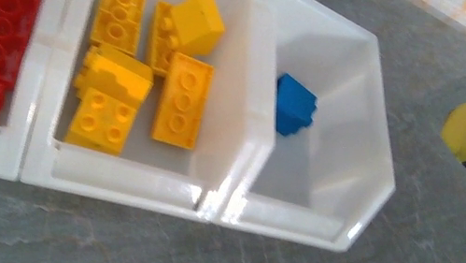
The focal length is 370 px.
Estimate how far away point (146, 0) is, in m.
0.289
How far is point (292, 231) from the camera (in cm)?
26.7
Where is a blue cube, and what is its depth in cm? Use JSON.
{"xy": [297, 102], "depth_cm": 30.8}
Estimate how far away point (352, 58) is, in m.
0.319
